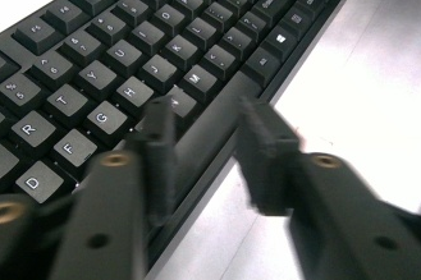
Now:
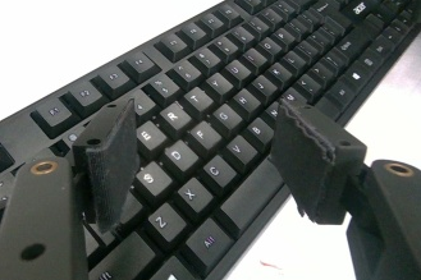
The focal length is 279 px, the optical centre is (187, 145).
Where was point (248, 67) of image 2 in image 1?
[139, 46]
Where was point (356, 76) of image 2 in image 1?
[281, 38]
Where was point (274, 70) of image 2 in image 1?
[174, 46]
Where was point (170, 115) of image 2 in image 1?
[26, 129]
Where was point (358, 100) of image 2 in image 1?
[285, 68]
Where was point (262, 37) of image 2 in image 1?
[160, 5]
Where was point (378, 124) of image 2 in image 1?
[315, 92]
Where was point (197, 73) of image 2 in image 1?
[68, 65]
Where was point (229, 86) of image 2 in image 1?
[112, 75]
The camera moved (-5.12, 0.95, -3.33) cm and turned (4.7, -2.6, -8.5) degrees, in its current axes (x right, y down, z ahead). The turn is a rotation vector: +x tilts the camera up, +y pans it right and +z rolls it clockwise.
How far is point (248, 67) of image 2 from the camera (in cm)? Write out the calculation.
Match in image 1: (139, 46)
Lens distortion: small
Without the rotation = (139, 46) rotated by (-4.7, 2.6, 8.5) degrees = (166, 67)
Disparity in x = 166 - 248 = -82 px
Pixels from centre = 166 - 187 = -21 px
Depth = (focal length * move right - pixels from centre * move ahead) / disparity = (279 * (-5.12) - (-21) * (-3.33)) / (-82) = (-1428.48 - 69.93) / (-82) = -1498.41 / (-82) = 18.3 cm
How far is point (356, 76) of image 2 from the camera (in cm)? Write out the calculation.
Match in image 1: (281, 38)
Lens distortion: small
Without the rotation = (281, 38) rotated by (-4.7, 2.6, 8.5) degrees = (306, 78)
Disparity in x = 306 - 356 = -50 px
Pixels from centre = 306 - 187 = 119 px
Depth = (focal length * move right - pixels from centre * move ahead) / disparity = (279 * (-5.12) - 119 * (-3.33)) / (-50) = (-1428.48 - (-396.27)) / (-50) = -1032.21 / (-50) = 20.6 cm
